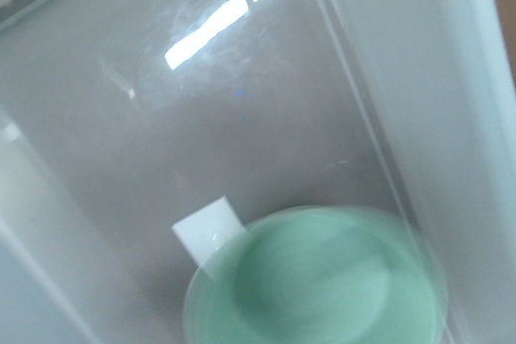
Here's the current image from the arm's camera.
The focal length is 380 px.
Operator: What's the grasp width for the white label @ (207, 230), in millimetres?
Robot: 24
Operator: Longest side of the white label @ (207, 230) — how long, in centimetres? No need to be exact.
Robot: 4
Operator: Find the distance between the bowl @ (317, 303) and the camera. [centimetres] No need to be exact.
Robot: 23
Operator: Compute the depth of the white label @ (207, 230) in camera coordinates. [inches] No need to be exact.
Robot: 9
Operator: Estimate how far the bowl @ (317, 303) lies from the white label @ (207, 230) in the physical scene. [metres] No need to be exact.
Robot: 0.08
